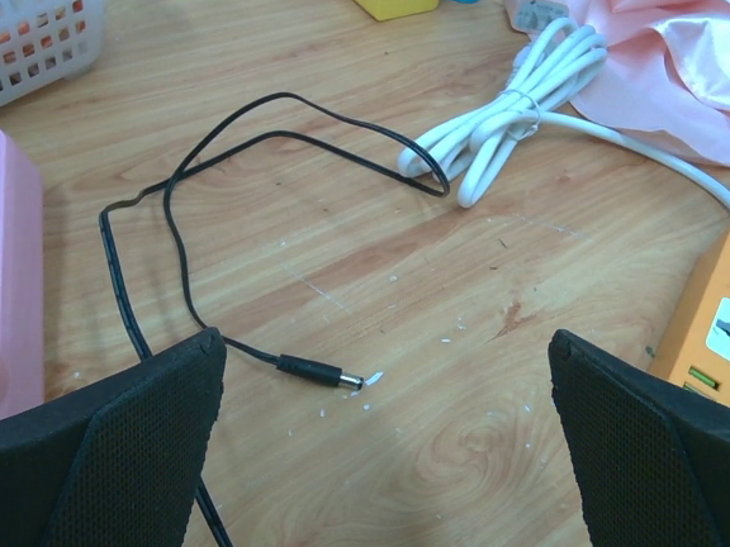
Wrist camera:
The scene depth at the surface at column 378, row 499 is 201 millimeters.
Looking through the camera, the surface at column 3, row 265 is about 201 millimeters away.
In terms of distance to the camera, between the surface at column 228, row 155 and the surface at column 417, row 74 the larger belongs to the surface at column 417, row 74.
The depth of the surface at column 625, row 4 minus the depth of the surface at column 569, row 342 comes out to 277 millimeters.
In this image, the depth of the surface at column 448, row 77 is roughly 373 millimeters.
